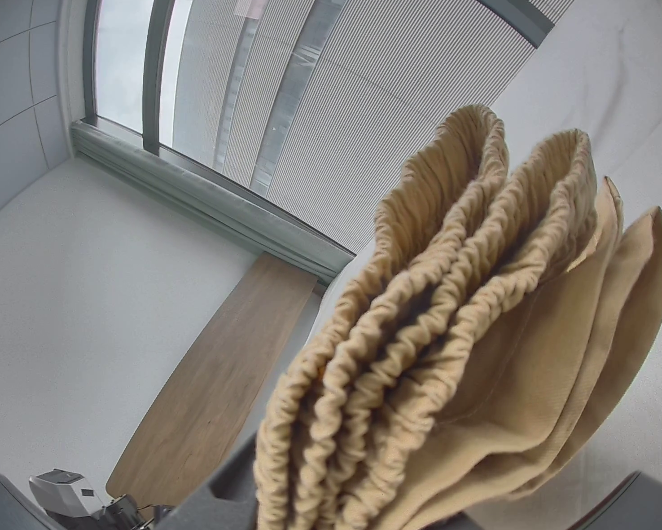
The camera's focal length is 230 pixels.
**Question:** How far into the scene is point (405, 120), counting from the camera?
**Answer:** about 0.874 meters

**Question:** Order point (345, 222) and point (408, 120) by distance to the camera: which is closest?
**Answer:** point (408, 120)

**Question:** i need the depth for point (166, 359)
**Answer:** about 0.891 meters

**Question:** Give me the depth of point (196, 250).
**Answer:** about 1.314 meters

**Question:** Tell me how far into the scene point (134, 312) sits, measured from the camera.
**Answer:** about 0.940 meters

**Question:** How far is point (224, 161) from me, looking through this camera?
**Answer:** about 1.274 meters

**Question:** Measure how far point (345, 222) and point (166, 359) are from each other.
**Answer:** about 1.158 meters

